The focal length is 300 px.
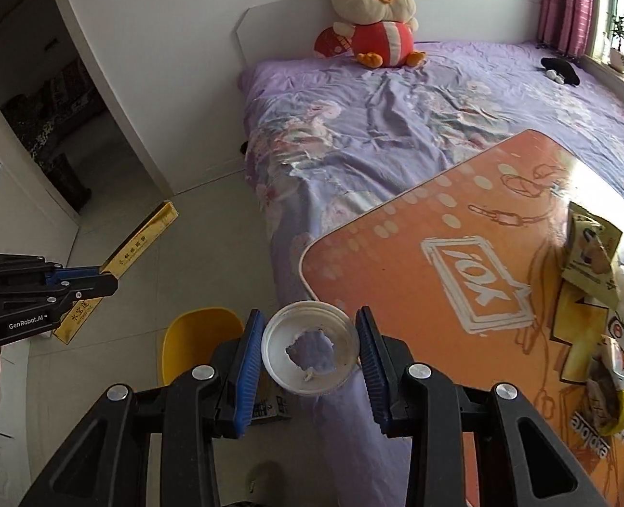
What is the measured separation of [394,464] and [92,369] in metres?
1.274

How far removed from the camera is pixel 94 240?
56.34 inches

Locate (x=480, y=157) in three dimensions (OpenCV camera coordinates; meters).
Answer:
(0.178, -0.100, 0.265)

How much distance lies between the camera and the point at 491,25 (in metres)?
0.991

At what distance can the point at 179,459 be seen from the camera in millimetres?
46

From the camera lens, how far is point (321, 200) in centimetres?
57.3

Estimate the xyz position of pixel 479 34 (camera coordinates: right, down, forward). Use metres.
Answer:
(0.881, -1.133, 1.045)

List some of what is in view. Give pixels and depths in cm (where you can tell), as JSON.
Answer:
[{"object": "doorway", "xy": [40, 116]}, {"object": "orange table", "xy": [435, 223], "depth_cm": 22.1}, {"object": "clear plastic cup", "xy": [309, 349]}, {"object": "gold box", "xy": [140, 240], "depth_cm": 21.5}]

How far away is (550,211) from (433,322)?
174mm

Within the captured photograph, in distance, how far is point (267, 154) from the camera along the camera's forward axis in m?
0.728

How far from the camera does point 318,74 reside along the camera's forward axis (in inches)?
35.71

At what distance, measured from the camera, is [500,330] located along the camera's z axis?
0.163 metres

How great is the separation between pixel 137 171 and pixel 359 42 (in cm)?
167.1

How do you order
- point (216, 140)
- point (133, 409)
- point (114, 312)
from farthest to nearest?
point (216, 140)
point (114, 312)
point (133, 409)

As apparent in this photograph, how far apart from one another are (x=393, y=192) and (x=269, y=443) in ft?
2.527

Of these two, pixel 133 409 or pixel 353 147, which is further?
pixel 353 147

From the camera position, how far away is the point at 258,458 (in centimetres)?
72.3

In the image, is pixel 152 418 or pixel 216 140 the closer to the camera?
pixel 152 418
